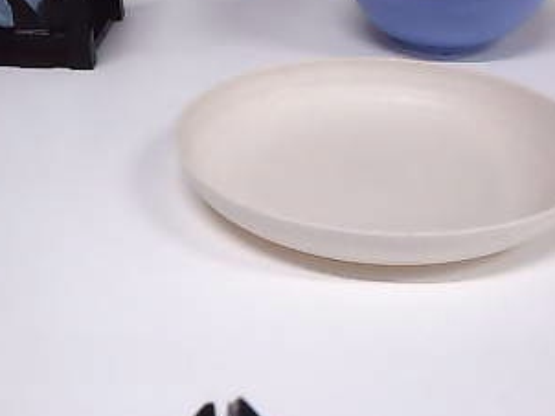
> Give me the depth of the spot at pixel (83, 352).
30.6 cm.
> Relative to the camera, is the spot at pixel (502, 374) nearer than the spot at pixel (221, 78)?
Yes.
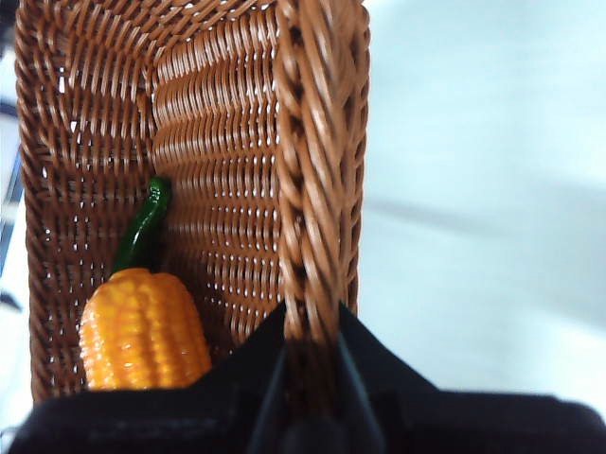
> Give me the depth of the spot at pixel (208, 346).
21.0 cm.
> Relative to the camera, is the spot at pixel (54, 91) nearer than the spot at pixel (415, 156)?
Yes.
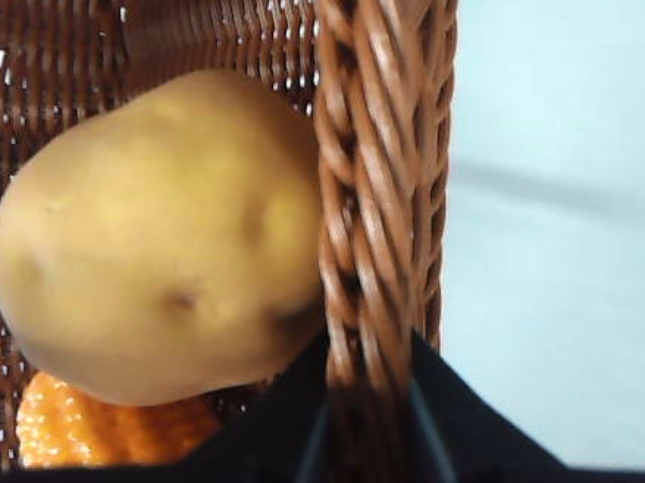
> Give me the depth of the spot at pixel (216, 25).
20.8 cm.
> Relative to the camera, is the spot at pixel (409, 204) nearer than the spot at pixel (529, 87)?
Yes.
